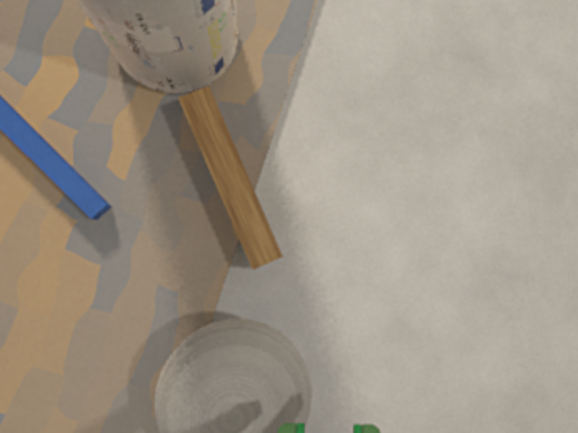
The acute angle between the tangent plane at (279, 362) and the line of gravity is 39 deg.
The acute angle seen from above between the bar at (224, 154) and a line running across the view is 67 deg.
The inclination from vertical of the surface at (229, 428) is 82 deg.
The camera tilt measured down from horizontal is 84 deg.
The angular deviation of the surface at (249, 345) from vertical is 38 deg.
